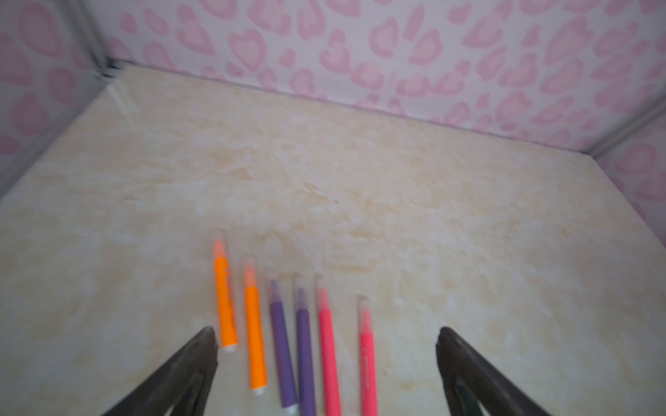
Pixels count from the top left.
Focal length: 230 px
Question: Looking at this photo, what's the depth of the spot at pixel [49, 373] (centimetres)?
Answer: 21.2 centimetres

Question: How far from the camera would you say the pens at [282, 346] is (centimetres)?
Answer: 24.7 centimetres

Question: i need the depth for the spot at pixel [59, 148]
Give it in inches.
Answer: 13.2 inches

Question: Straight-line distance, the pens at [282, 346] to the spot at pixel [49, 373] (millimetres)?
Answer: 209 millimetres

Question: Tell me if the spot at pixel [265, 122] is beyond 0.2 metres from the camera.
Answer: yes

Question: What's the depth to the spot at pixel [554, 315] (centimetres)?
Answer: 34.1 centimetres

